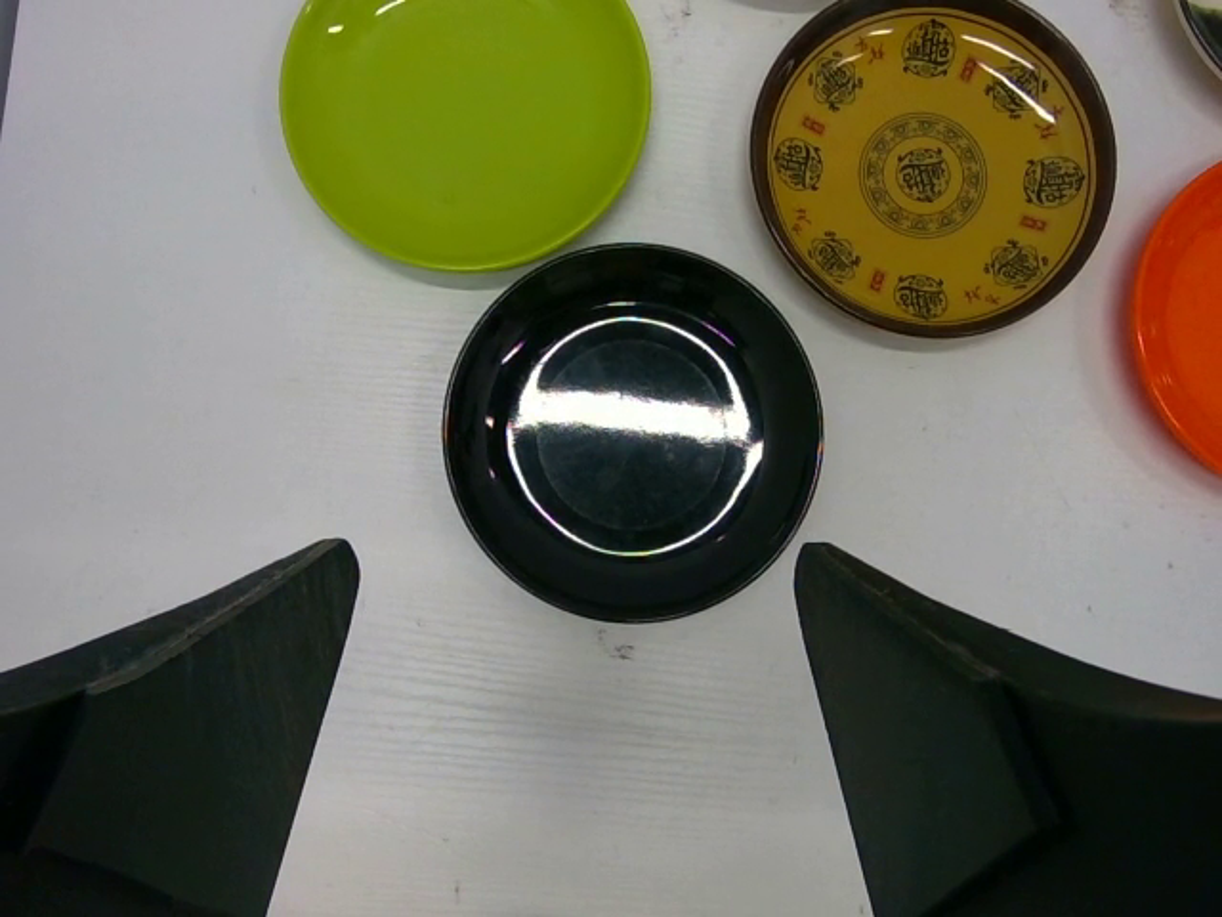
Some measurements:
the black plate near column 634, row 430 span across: 0.15 metres
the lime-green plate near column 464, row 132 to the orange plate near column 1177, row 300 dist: 0.31 metres
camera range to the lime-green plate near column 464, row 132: 0.31 metres
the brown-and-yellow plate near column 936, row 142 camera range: 0.32 metres
